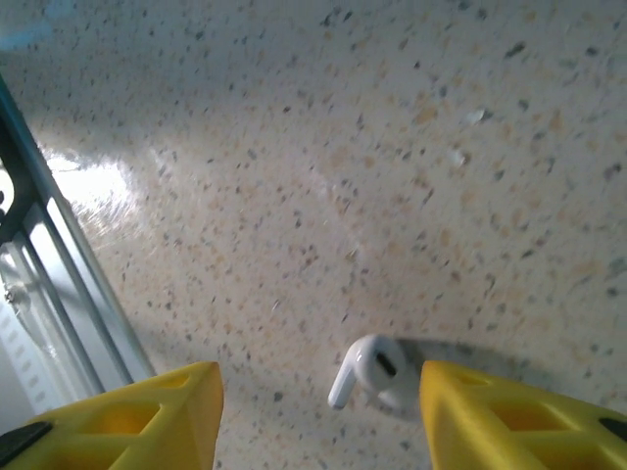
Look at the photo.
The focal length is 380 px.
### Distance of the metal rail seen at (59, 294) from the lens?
8.5 inches

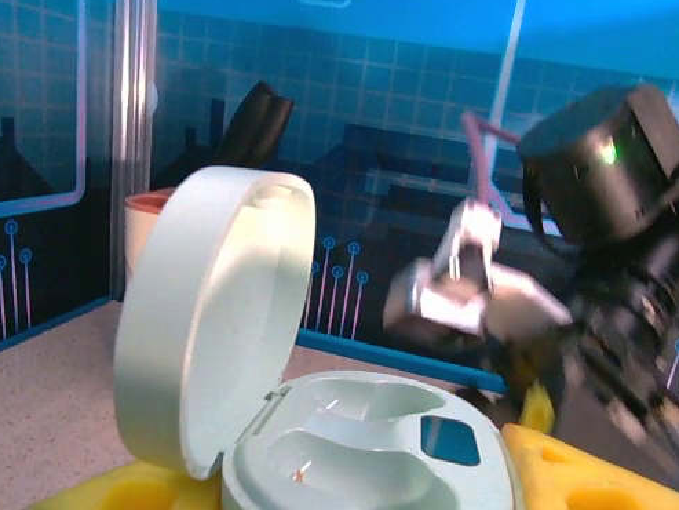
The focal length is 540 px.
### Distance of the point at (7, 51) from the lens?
23.4 inches

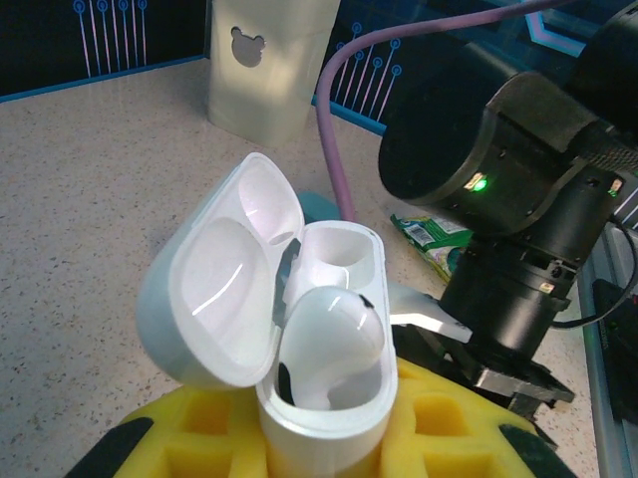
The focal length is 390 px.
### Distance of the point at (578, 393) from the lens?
13.4 inches

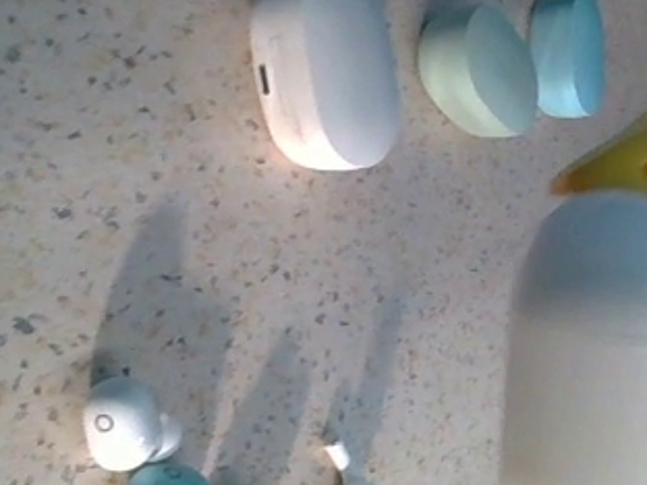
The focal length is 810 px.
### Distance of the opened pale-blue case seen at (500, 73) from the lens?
11.8 inches

